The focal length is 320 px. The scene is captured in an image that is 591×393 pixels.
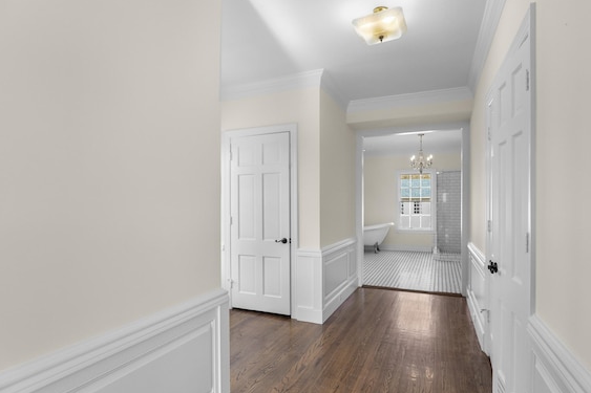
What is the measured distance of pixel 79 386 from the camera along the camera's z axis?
115 centimetres

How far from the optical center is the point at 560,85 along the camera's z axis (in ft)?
3.78

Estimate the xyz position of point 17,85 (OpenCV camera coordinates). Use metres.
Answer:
(-0.83, -0.33, 1.00)

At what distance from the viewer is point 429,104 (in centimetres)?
408

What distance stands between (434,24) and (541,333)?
89.6 inches

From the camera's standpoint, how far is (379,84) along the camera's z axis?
378 cm

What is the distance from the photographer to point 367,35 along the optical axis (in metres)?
2.36

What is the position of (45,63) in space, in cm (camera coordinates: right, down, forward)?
(-80, -43, 107)

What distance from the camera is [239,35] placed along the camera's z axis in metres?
2.71

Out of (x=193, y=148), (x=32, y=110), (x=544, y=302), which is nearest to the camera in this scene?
(x=32, y=110)

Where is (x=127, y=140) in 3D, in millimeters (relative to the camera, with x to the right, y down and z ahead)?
(-688, -229, 1355)

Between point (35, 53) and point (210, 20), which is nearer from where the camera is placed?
point (35, 53)

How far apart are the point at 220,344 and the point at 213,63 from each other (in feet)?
5.24

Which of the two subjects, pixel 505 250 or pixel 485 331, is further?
pixel 485 331

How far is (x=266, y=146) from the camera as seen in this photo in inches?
150

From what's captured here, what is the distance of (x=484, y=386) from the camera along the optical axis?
87.4 inches

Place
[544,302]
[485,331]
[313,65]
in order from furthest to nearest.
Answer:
[313,65], [485,331], [544,302]

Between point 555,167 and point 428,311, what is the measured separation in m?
3.02

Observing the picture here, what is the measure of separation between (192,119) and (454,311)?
11.9 ft

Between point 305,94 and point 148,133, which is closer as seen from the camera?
point 148,133

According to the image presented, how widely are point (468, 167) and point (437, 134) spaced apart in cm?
253

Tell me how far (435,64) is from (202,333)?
319 cm

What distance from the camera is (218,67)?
187 centimetres
